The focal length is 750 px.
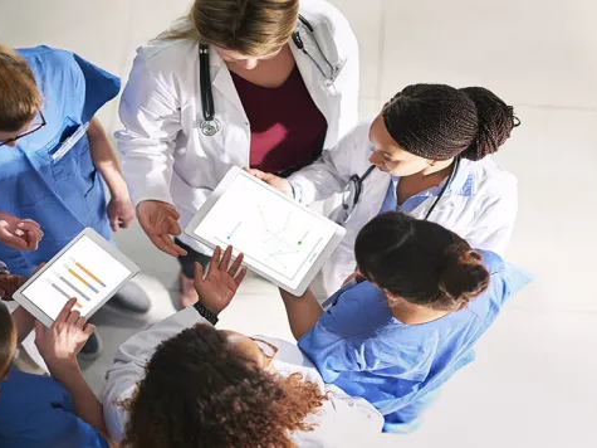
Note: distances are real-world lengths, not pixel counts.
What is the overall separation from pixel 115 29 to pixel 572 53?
2.06 m

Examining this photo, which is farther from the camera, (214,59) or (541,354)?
(541,354)

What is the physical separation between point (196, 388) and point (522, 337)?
1741 millimetres

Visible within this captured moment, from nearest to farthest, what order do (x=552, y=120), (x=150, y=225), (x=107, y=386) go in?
(x=107, y=386)
(x=150, y=225)
(x=552, y=120)

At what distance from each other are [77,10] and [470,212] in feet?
7.48

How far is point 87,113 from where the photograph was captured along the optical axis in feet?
6.94

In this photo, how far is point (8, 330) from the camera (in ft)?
5.12

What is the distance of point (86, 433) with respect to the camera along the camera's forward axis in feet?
5.67

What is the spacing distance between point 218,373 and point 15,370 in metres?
0.56

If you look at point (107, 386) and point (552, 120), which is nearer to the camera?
point (107, 386)

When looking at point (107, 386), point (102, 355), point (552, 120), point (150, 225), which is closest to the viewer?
point (107, 386)

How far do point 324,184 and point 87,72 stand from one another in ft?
2.43

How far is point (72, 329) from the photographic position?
1.89 metres

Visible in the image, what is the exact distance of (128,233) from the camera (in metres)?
2.96

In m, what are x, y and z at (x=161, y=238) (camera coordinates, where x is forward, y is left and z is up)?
(2.17, 0.40, -0.04)

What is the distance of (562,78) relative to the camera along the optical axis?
11.0ft

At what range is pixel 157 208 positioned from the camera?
84.3 inches

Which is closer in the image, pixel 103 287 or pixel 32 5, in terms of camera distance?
pixel 103 287

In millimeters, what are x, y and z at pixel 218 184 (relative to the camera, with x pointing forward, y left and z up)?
(2214, 238, 117)

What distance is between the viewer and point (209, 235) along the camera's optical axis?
6.51 feet

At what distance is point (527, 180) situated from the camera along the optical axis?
3.13m

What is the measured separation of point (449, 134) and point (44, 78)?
40.3 inches

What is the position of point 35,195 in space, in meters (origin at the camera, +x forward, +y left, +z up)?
(2.07, 0.73, 0.08)
